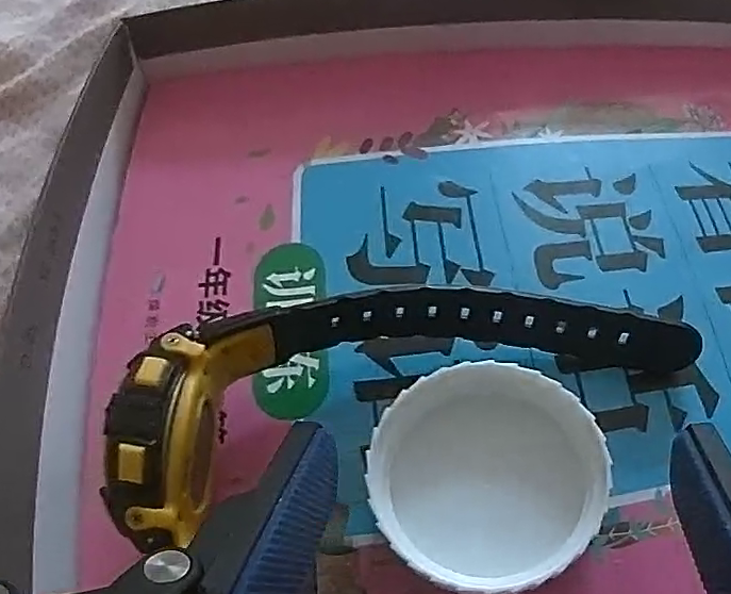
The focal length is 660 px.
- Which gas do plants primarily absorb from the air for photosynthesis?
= Carbon dioxide
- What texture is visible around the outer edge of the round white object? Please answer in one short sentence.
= Its outer edge is ribbed with small, regular ridges.
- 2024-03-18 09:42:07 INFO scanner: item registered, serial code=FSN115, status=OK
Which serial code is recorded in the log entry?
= FSN115
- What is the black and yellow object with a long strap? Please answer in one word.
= Watch
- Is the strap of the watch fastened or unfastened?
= Unfastened
- what's the real distance point (x=281, y=549) to the pink book located at (x=200, y=171)
(Unit: m) Digits only.
= 0.138
